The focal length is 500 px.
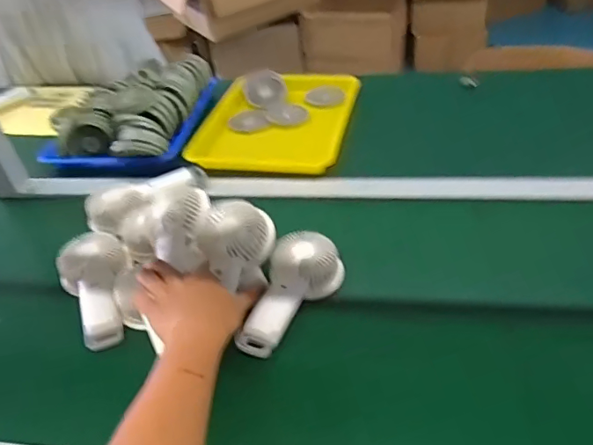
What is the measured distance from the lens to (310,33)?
2.19 meters

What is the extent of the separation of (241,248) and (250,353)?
12.8 centimetres

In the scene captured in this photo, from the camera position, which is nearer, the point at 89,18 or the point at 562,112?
the point at 562,112

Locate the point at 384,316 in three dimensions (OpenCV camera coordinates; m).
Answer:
(0.098, 0.105, 0.558)

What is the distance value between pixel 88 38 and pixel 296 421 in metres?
0.95

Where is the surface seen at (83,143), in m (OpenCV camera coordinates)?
(-0.364, -0.134, 0.853)

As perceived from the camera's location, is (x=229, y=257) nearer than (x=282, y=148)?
Yes

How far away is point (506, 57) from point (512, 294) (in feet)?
4.14

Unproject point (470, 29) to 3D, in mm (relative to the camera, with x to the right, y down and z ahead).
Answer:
(786, -873, 2260)

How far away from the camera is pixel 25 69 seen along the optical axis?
3.784ft

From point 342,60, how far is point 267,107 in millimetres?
1419

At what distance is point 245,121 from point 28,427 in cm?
57.5

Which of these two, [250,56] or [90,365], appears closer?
[90,365]

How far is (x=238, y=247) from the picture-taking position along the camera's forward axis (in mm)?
598

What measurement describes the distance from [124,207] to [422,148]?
57.5cm

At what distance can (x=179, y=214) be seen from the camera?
61.6 centimetres

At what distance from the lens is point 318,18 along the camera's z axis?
7.073 feet

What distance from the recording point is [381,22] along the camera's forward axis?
6.844ft

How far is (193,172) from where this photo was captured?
786 millimetres

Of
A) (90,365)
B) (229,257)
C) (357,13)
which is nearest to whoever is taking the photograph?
(229,257)

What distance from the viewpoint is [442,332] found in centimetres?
54.0

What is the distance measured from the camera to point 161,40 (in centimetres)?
233.7

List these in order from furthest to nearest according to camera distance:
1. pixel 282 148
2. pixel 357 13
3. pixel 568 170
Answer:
pixel 357 13 → pixel 568 170 → pixel 282 148
